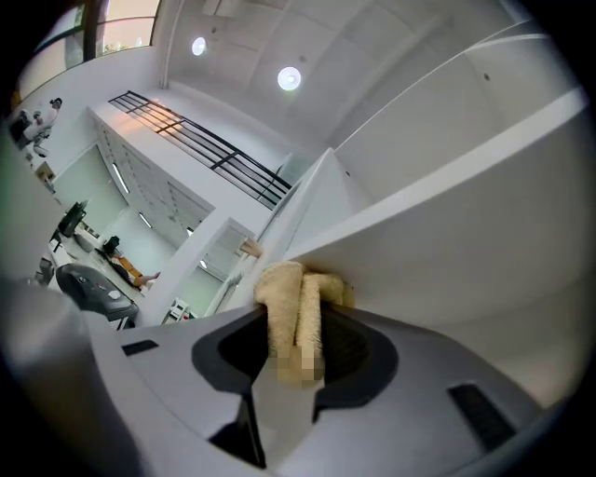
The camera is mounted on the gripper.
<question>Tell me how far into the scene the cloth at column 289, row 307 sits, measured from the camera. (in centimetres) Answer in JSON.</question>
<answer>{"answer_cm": 8.3}</answer>
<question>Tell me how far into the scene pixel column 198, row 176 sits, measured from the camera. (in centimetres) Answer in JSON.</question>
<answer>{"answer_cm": 159.3}</answer>
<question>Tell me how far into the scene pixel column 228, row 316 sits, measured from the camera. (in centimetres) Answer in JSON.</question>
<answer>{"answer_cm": 6.7}</answer>
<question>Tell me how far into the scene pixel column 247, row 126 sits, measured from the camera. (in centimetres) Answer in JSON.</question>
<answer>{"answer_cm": 295.0}</answer>
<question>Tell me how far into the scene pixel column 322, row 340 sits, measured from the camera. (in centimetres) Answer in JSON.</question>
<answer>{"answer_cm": 7.9}</answer>
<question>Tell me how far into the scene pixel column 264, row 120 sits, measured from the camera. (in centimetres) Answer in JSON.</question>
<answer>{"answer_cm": 295.1}</answer>
